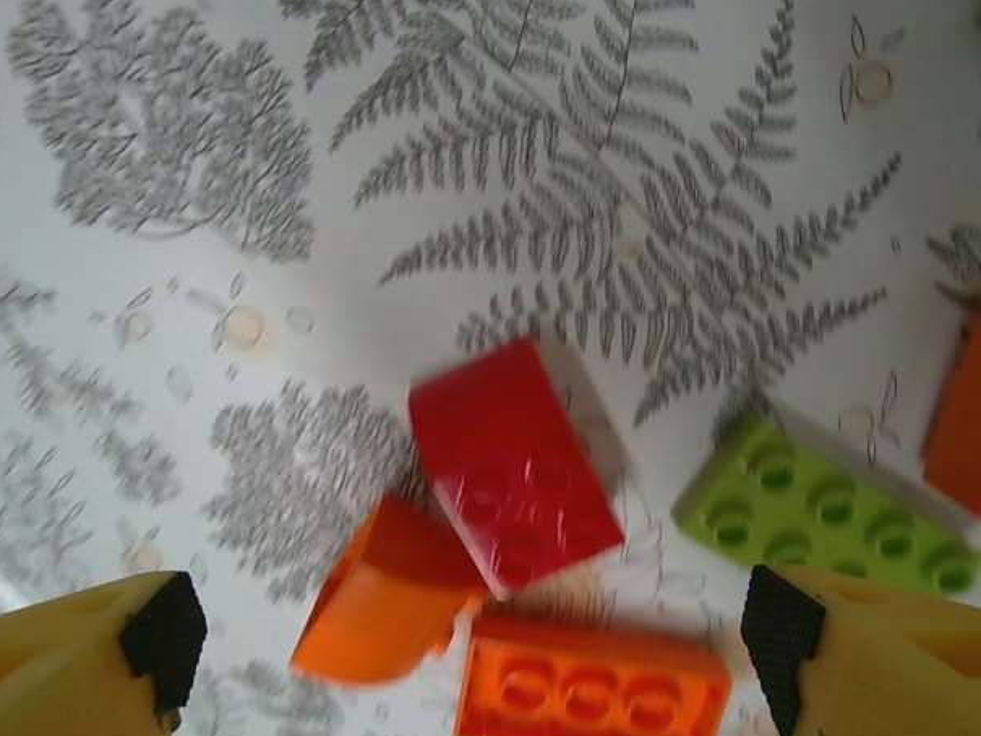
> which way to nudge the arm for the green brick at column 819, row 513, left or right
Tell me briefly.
Right, I think.
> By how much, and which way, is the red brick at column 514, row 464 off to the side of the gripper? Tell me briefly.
For the red brick at column 514, row 464: 9mm to the right.
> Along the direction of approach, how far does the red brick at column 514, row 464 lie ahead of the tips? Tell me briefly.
Approximately 42mm.
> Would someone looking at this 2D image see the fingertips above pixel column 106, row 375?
Nope.
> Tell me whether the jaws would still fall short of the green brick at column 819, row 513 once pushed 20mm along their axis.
Yep.
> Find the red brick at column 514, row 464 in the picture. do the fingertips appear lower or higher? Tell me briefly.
The fingertips are lower in the picture.
